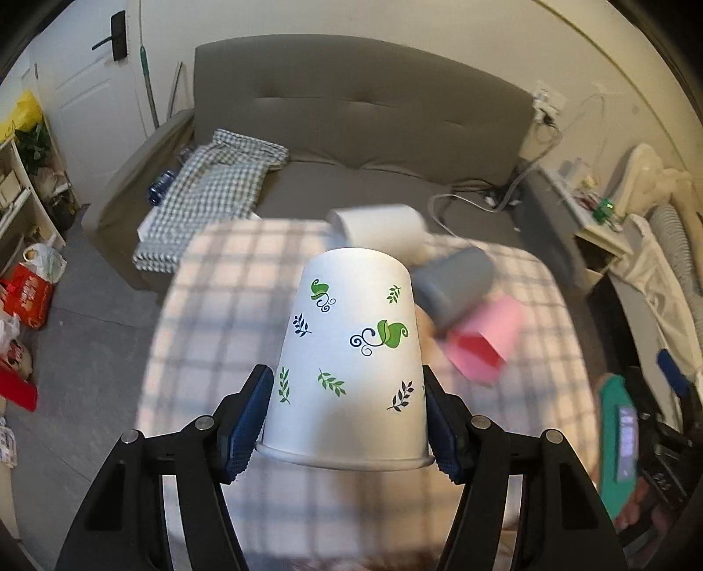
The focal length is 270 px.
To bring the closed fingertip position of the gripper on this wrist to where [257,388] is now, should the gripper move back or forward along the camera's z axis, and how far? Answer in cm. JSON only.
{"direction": "back", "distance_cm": 3.9}

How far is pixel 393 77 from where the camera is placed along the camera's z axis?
60.2 cm

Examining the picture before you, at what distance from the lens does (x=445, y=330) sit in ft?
0.88

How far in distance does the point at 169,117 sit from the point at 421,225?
3.499 feet

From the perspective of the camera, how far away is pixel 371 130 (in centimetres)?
74.3

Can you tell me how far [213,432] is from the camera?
0.07m

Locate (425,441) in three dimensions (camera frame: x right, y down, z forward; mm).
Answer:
(29, 48, 81)

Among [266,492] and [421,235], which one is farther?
[421,235]

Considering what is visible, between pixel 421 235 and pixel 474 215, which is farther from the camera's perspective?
pixel 474 215

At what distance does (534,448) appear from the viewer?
6.0 cm

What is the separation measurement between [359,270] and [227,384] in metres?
0.20

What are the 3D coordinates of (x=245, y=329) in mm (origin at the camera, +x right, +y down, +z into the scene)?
(-103, 30, 275)

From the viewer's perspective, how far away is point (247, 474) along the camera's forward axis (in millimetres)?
197

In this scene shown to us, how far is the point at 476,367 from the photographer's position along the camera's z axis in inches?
10.77

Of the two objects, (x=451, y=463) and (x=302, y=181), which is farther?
(x=302, y=181)

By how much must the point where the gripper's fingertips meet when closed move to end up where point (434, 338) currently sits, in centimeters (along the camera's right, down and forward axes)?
(10.6, 0.9, 16.5)

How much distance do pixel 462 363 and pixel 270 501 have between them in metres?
0.24

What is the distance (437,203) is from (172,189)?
2.601ft

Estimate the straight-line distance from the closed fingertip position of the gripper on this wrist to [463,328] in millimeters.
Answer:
176

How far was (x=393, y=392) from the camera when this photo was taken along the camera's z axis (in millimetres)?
82

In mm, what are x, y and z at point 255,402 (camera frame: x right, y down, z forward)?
(-30, 36, 87)

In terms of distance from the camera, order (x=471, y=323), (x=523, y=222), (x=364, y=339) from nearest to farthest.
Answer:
(x=364, y=339) → (x=471, y=323) → (x=523, y=222)

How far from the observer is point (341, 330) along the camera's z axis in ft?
0.30

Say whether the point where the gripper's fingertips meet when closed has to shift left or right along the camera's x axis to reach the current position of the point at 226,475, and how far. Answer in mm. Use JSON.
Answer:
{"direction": "left", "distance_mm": 33}

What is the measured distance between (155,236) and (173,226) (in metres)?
0.06

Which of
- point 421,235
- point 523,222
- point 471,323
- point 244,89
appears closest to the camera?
point 471,323

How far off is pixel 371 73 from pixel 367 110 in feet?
0.43
